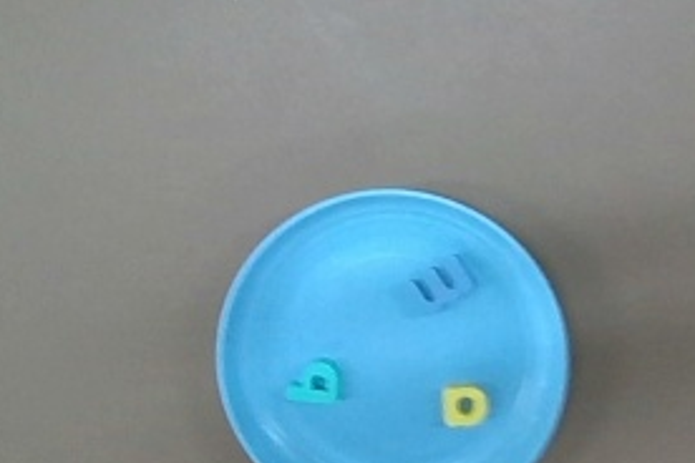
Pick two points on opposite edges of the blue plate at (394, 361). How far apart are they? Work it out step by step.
Physical span: about 19.7 cm
Edge pixels: (217, 359), (567, 359)
Span in the image = 567 - 217 = 350 px
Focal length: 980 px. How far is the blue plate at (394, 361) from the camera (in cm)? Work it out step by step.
Depth = focal length * physical span / span in the image = 980 * 19.7 / 350 = 55.2 cm
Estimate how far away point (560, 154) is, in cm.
55.8
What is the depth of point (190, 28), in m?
0.558
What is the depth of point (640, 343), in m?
0.569
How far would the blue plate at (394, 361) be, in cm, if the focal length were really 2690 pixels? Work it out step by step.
Depth = focal length * physical span / span in the image = 2690 * 19.7 / 350 = 151.4 cm
